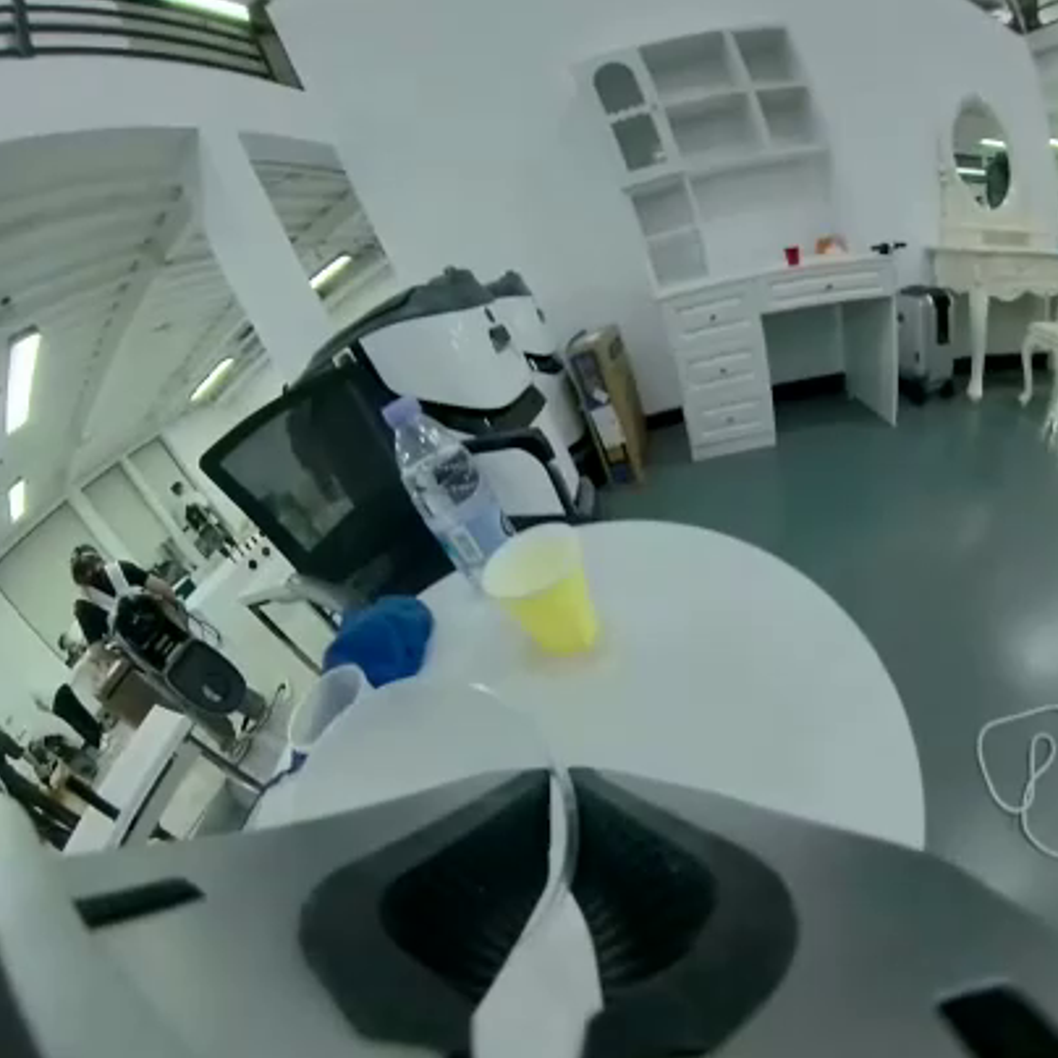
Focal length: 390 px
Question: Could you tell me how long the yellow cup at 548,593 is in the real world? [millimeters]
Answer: It comes to about 90 millimeters.

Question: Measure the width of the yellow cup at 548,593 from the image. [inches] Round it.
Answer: 2 inches or so.

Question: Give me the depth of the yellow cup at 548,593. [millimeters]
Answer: About 248 millimeters from the camera.

